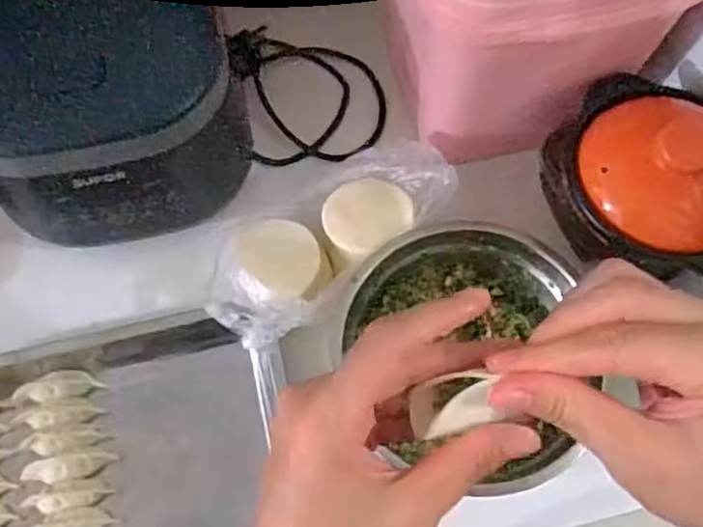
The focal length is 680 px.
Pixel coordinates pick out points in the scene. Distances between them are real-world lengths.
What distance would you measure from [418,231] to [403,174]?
0.177 ft

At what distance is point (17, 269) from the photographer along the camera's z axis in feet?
2.179

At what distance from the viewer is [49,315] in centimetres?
65.9

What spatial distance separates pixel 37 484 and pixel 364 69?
51.7 centimetres

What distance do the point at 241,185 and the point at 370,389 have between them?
442mm

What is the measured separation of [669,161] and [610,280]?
12.32 inches

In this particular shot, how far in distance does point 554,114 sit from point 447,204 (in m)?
0.130

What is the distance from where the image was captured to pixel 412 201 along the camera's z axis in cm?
61.7

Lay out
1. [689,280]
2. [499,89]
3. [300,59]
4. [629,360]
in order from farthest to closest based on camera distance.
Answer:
1. [300,59]
2. [499,89]
3. [689,280]
4. [629,360]

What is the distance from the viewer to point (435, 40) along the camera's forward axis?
23.69 inches

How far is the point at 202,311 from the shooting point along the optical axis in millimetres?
591

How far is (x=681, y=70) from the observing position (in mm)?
640

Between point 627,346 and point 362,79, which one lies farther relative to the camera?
point 362,79

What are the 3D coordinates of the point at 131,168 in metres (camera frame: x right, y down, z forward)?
(-0.191, -0.083, 0.592)

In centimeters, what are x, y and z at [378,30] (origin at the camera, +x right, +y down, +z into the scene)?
(2.9, -25.4, 74.1)

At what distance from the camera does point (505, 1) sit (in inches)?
22.33

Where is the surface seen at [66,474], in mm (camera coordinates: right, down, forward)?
(-242, 179, 577)

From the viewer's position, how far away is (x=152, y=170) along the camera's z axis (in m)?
0.602

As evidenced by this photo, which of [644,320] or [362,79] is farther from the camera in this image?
[362,79]

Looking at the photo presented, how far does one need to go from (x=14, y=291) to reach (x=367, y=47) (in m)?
0.441

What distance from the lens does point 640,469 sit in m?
0.248

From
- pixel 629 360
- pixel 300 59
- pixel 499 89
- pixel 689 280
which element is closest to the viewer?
pixel 629 360

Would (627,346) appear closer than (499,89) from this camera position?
Yes
